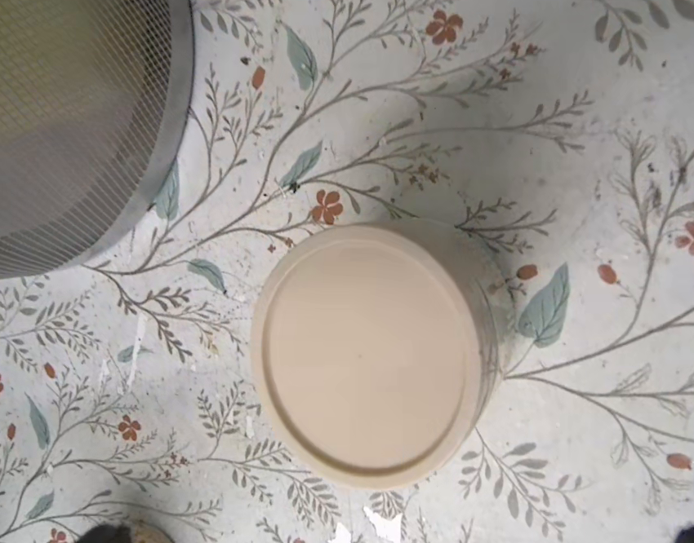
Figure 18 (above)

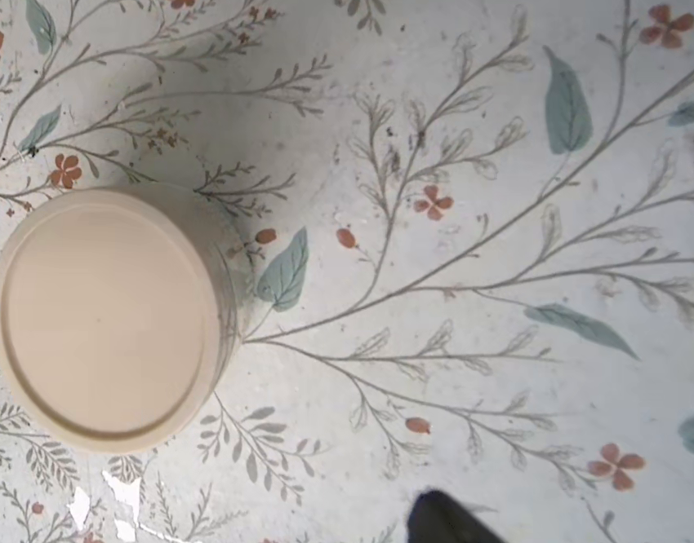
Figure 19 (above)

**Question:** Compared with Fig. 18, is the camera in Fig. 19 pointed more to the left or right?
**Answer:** right

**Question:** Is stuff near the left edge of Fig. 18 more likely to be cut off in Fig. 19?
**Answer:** yes

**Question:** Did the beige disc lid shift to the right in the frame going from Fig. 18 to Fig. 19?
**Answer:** no

